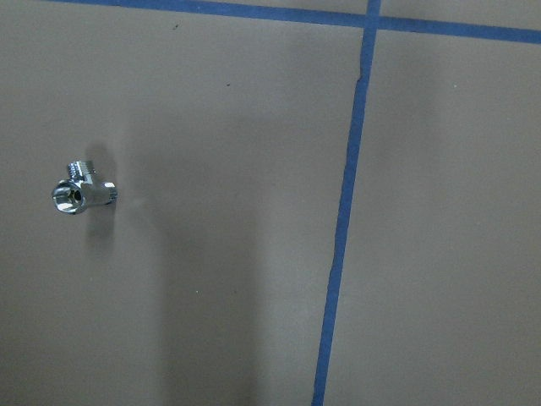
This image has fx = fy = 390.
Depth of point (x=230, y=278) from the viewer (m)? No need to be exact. 0.34 m.
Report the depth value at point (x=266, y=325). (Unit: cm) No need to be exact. 34 cm.
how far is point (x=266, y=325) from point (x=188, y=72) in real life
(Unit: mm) 228 mm.
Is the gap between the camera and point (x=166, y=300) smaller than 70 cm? Yep.
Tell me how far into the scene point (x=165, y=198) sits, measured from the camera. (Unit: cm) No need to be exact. 34 cm.
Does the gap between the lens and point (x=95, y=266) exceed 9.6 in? Yep.
